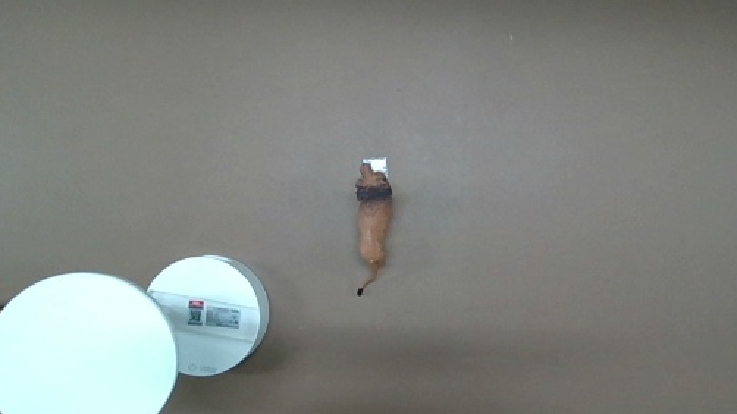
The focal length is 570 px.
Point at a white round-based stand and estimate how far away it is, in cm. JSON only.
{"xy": [213, 300], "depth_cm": 55.2}
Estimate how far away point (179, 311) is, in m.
0.56
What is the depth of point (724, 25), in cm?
57.7
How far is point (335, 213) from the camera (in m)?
0.58
